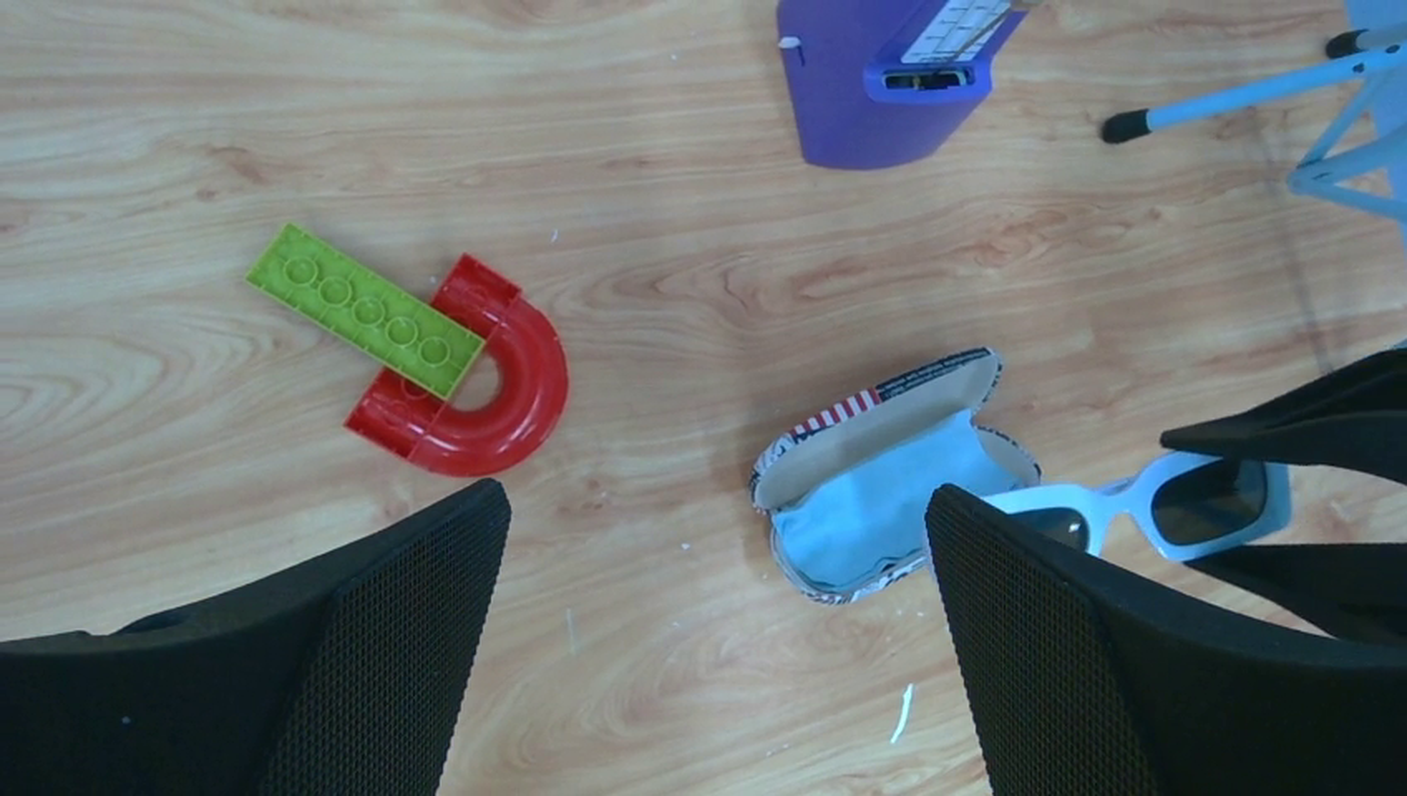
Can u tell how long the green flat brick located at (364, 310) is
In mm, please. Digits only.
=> 97
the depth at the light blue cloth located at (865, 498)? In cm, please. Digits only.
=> 39.5
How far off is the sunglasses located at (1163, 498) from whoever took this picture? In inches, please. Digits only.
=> 10.6
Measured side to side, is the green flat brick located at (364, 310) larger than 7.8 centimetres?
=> No
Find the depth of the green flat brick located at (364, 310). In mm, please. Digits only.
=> 315
